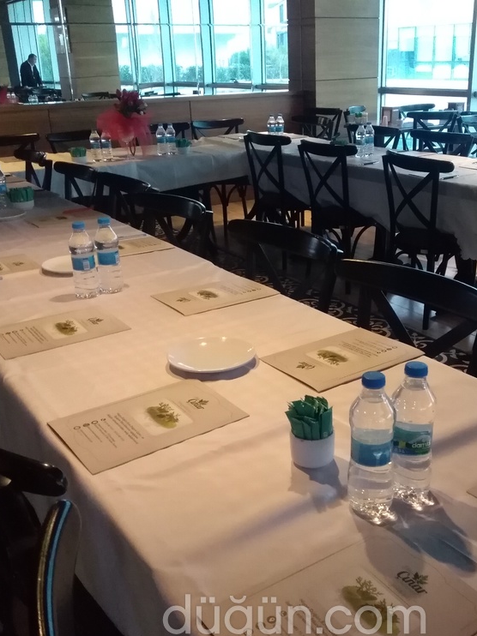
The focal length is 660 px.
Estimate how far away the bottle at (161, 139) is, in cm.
477.1
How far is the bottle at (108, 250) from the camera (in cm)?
192.6
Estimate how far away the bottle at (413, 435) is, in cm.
94.4
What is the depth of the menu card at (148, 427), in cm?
120.2
